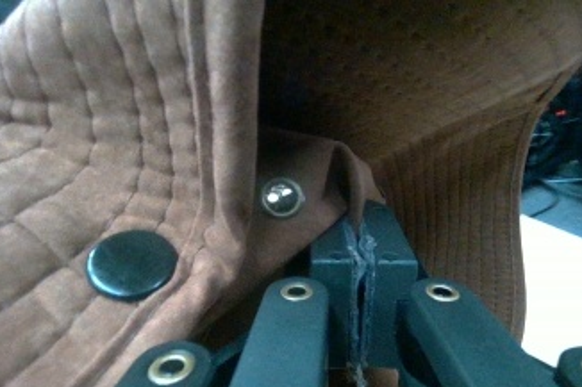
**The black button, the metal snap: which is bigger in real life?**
black button

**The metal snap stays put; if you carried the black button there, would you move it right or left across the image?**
right

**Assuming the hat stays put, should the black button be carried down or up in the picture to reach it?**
up

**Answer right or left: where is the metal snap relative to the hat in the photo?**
right

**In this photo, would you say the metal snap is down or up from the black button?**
up

